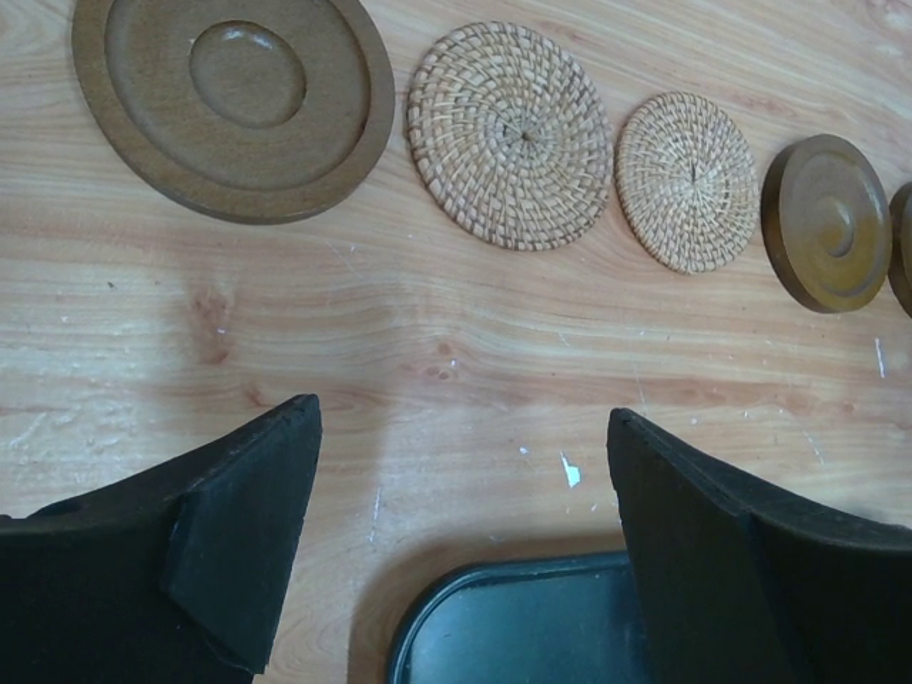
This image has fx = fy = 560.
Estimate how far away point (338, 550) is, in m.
0.213
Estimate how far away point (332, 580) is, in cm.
21.1
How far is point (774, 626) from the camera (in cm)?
6.8
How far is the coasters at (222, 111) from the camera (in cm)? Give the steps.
True size ≈ 10.4 cm
Opposite edges: (93, 111), (392, 111)
Size in the image = 392 - 93 = 299 px
Distance = focal length × true size / size in the image = 560 × 10.4 / 299 = 19.5 cm
